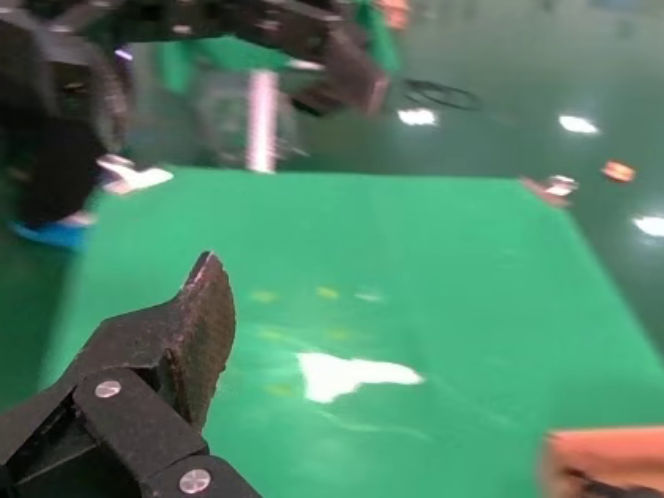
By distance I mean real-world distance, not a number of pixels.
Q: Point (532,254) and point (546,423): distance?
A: 26.4 cm
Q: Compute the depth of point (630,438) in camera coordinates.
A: 56.8 cm
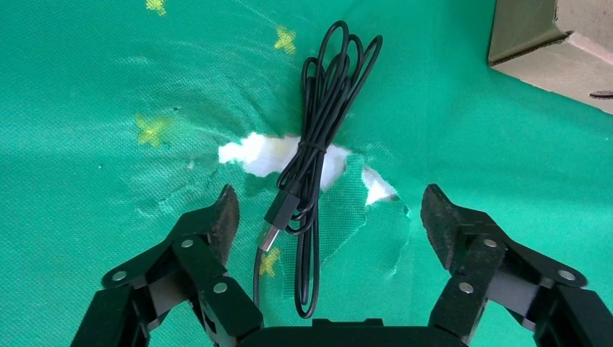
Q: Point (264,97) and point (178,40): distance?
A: 5.2 cm
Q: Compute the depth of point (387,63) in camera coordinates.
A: 19.6 cm
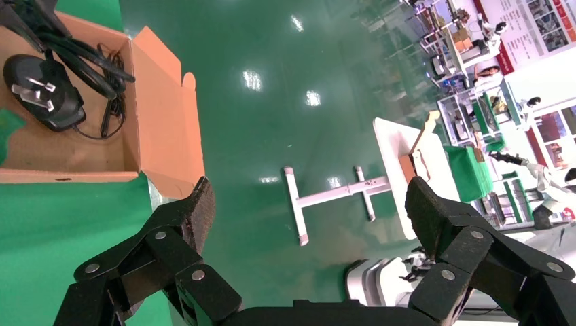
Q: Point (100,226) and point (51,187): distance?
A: 8.2 cm
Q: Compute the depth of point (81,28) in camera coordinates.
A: 45.5 cm
